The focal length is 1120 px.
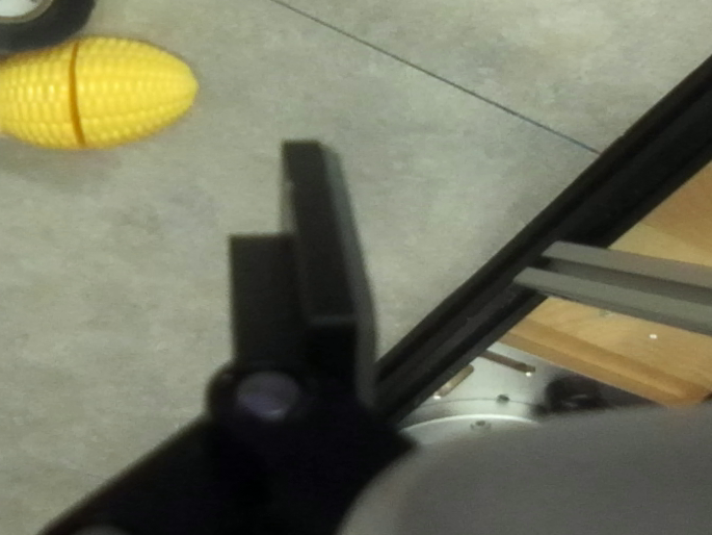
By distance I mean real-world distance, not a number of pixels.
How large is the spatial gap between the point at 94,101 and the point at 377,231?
0.143m

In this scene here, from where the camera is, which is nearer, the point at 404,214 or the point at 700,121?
the point at 700,121

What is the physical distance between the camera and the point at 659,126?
406 mm

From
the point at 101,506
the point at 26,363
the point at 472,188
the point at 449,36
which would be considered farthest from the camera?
the point at 26,363

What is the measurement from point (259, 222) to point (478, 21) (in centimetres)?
12.4

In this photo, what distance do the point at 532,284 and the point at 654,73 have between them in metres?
0.090

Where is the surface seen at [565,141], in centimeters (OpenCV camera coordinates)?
(7.7, -4.7, 42.2)

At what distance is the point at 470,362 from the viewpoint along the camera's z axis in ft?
1.643

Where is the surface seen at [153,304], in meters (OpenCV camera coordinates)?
(-0.088, 0.016, 0.482)

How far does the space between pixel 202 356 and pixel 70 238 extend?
9.3 cm

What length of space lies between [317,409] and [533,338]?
398 mm

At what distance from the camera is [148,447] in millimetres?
567

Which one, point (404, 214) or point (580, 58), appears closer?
point (580, 58)

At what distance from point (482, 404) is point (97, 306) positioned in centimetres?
19.0

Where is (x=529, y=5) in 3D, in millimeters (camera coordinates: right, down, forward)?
(57, -87, 374)

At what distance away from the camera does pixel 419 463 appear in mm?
84

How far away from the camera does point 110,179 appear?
1.392 feet

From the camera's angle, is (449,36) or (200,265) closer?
(449,36)

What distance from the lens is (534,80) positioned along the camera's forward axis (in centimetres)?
39.9

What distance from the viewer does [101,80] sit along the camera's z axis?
1.154ft

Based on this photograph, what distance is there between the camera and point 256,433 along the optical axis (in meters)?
0.103

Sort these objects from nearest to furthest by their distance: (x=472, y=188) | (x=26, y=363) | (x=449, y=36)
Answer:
(x=449, y=36)
(x=472, y=188)
(x=26, y=363)

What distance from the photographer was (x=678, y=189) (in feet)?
1.361
